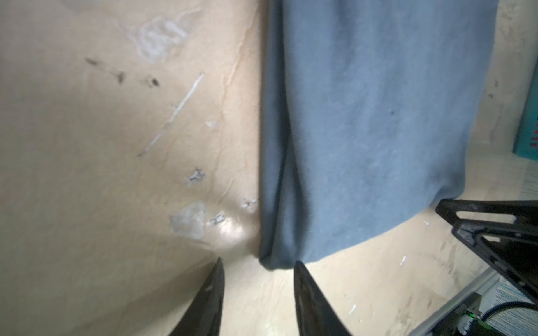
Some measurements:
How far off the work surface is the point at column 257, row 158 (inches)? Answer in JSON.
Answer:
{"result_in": 0}
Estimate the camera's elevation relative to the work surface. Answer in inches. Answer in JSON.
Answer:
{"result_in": 3}
